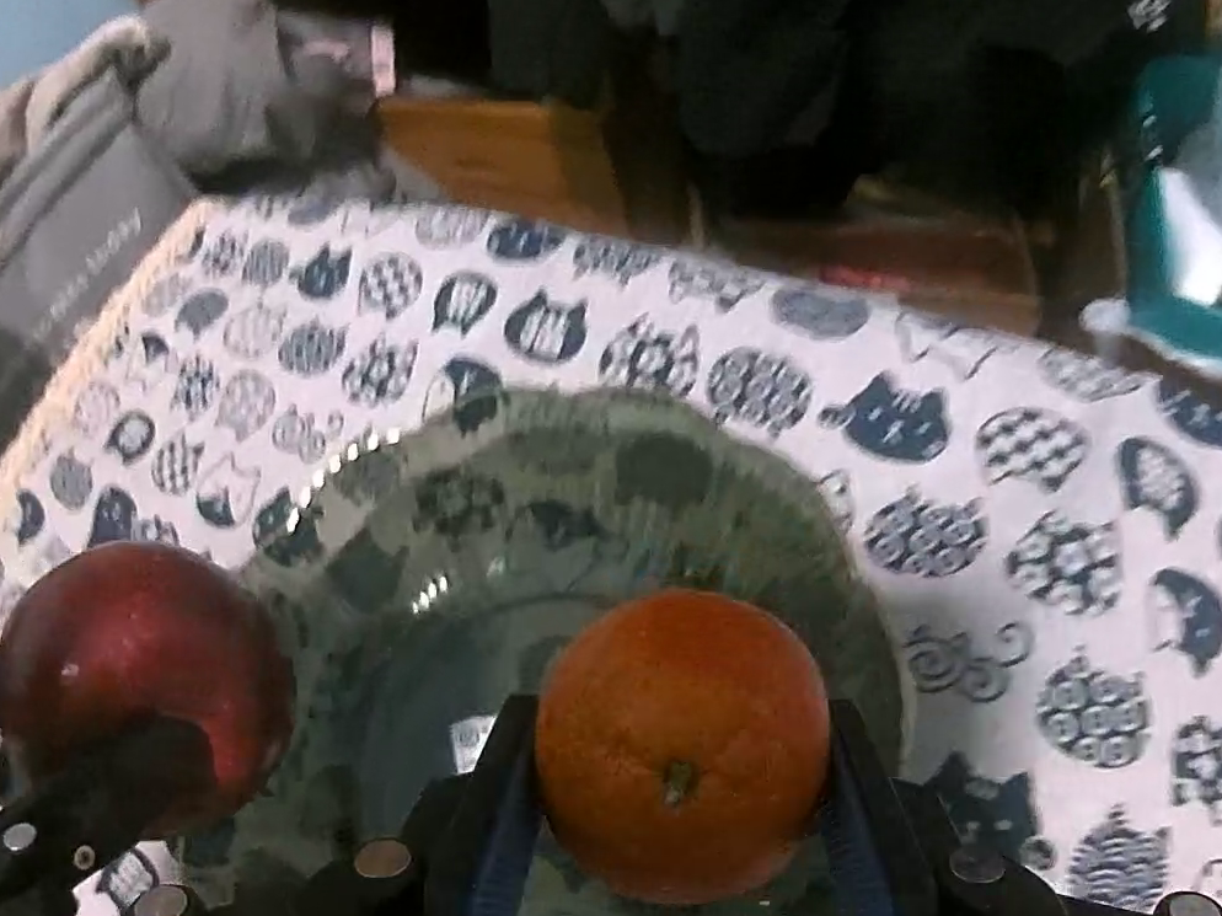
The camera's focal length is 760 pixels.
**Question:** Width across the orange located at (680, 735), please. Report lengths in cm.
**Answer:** 4 centimetres

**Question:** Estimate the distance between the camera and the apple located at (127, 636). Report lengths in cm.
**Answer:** 12 centimetres

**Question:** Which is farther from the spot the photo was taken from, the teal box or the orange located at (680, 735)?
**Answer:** The teal box

